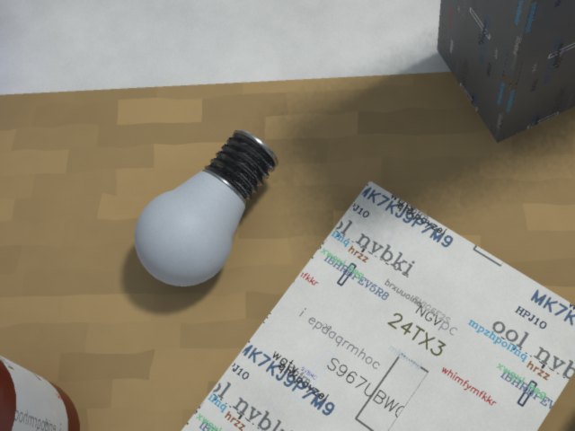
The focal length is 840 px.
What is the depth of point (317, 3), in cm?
43.7
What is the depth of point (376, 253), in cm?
36.8
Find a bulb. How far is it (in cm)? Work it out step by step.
Location: (202, 214)
Edges: (149, 272), (271, 150)
Span in pixels = √((271 − 149)² + (272 − 150)²) = 173 px
True span ≈ 7.6 cm
Depth = focal length × true span / span in pixels = 840 × 7.6 / 173 = 36.9 cm
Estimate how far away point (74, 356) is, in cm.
37.8
